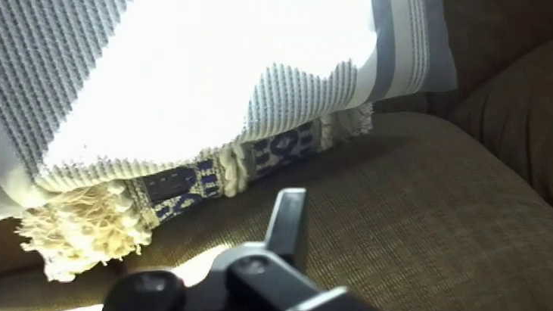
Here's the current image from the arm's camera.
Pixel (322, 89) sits 541 millimeters from the camera.
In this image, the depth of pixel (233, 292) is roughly 112 millimeters.
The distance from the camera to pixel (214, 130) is 514 millimeters.
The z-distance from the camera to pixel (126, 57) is 470 millimeters.
